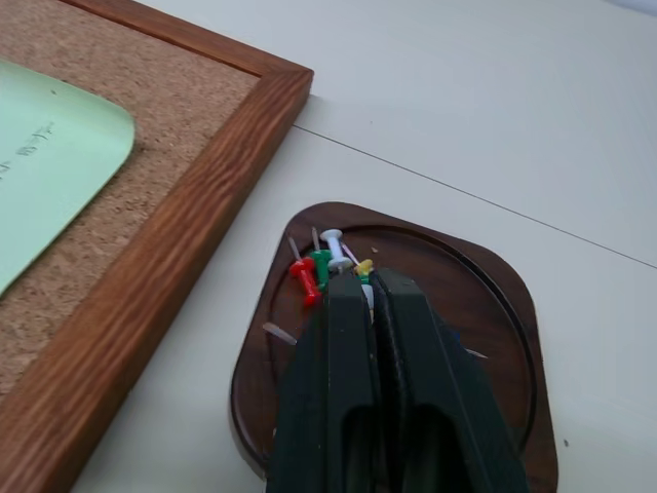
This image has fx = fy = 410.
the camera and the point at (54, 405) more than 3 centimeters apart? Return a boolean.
true

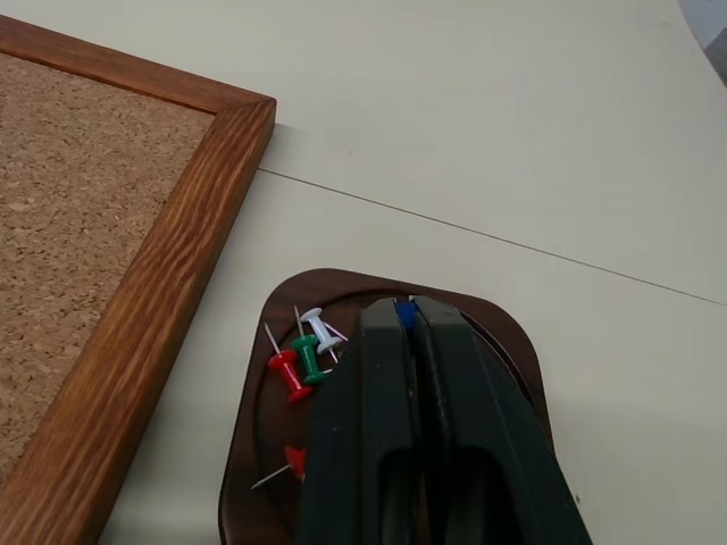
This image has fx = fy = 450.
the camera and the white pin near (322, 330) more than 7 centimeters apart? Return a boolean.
true

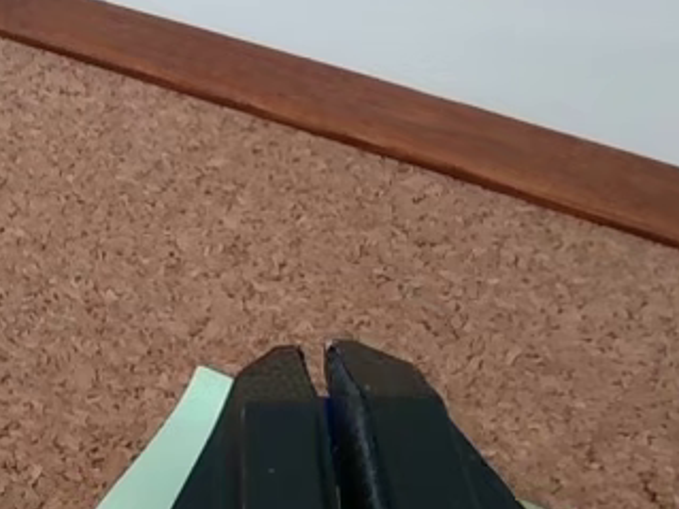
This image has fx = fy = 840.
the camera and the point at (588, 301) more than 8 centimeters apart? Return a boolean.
true

